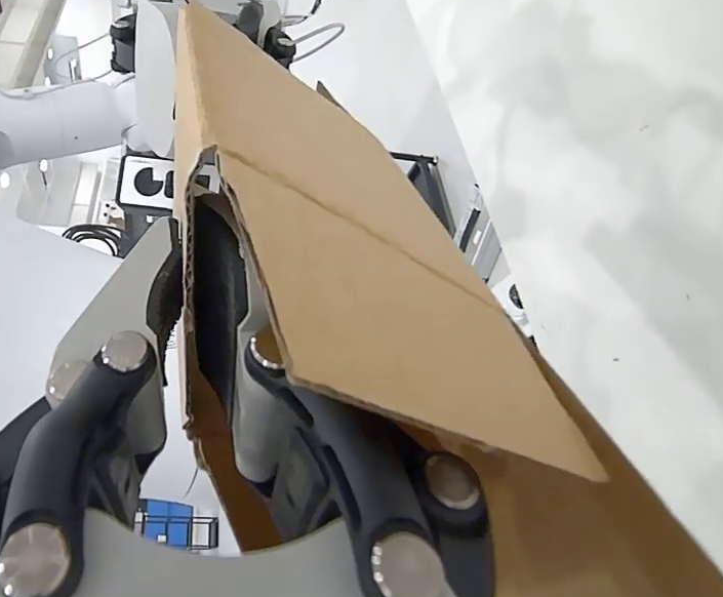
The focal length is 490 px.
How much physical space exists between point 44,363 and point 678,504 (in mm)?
379

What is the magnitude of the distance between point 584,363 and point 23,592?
332 mm

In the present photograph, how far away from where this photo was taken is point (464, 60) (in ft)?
1.495

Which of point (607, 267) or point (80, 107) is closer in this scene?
point (607, 267)

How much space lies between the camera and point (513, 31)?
0.395m

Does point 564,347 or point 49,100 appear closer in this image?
point 564,347

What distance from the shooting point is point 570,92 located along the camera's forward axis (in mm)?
345

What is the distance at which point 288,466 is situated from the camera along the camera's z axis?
3.47 inches

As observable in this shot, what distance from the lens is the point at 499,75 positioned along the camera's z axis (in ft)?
1.347

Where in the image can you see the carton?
(334,241)

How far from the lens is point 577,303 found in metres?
0.342

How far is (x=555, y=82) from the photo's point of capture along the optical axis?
0.357 metres

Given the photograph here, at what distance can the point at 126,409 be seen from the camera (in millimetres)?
77

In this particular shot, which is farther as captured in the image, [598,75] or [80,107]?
[80,107]

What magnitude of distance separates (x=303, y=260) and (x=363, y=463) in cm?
4.0

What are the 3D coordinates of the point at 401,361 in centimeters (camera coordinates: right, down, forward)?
(0.6, 1.1, 9.7)

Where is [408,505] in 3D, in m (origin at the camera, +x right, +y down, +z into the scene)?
(0.006, 0.027, 0.073)

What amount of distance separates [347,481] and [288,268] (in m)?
0.038
